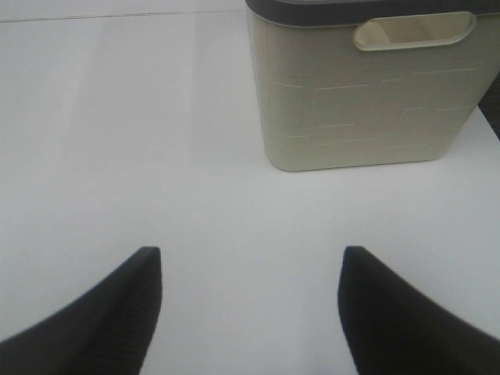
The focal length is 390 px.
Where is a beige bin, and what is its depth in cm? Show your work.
Pixel: (367, 102)
Endpoints: (256, 85), (489, 85)
Span in pixels = 489 - 256 = 233 px
True span ≈ 20.4 cm
Distance from the camera = focal length * true span / span in pixels = 390 * 20.4 / 233 = 34.1 cm
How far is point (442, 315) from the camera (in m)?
0.081
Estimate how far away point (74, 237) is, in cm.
40.1
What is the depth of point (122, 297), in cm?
8.8
